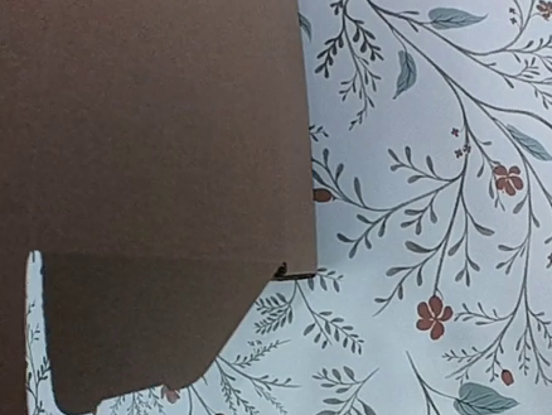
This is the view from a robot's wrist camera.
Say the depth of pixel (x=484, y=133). The distance between the lens and pixel (x=484, y=133) is 0.196 m.
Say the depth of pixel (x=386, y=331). The distance between the lens and pixel (x=386, y=331) is 0.193 m.
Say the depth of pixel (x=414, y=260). The distance between the lens and pixel (x=414, y=260) is 0.195 m.
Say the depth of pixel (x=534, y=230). The distance between the lens and pixel (x=534, y=230) is 0.183 m.
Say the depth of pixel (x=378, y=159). The distance between the lens and pixel (x=378, y=159) is 0.206 m.
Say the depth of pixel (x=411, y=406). The distance between the lens and pixel (x=411, y=406) is 0.185 m.
